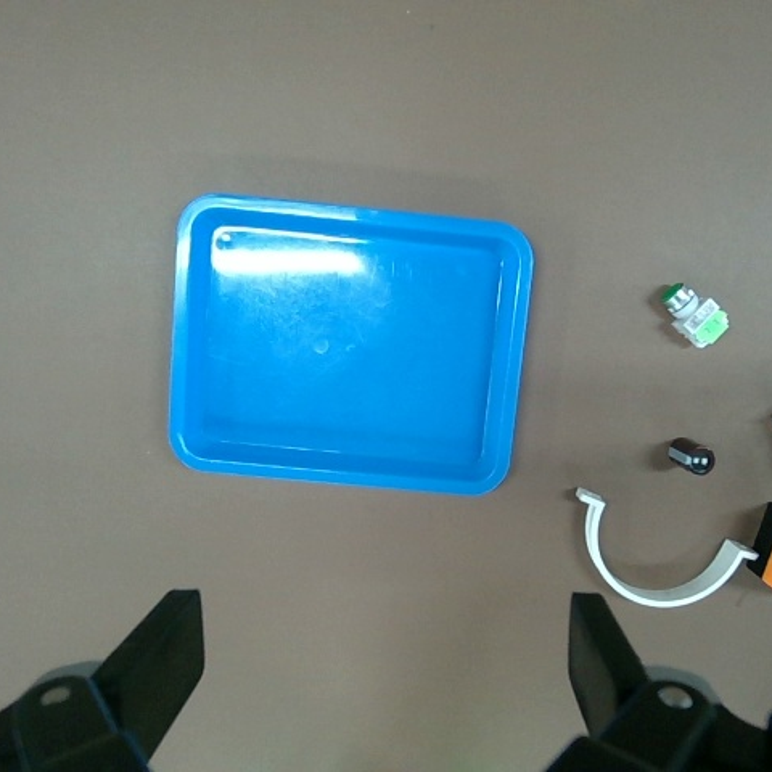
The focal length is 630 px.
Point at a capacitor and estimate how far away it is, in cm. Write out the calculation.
Pixel: (692, 455)
Edges: (670, 445), (713, 467)
Size in pixels = √((713 - 670)² + (467 - 445)²) = 48 px
True size ≈ 4.6 cm
Distance = focal length · true size / size in pixels = 630 · 4.6 / 48 = 60.4 cm
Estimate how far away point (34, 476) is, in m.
0.631
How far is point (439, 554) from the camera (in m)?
0.653
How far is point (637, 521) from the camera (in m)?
0.655
